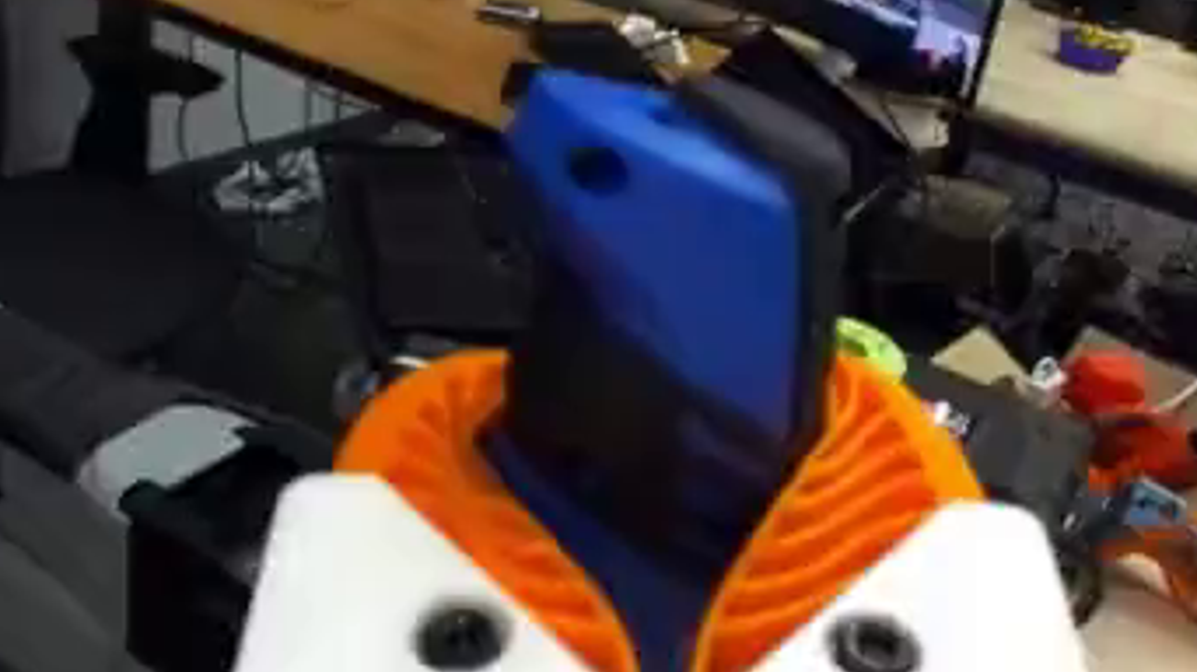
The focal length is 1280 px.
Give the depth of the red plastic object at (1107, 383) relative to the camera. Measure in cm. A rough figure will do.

117

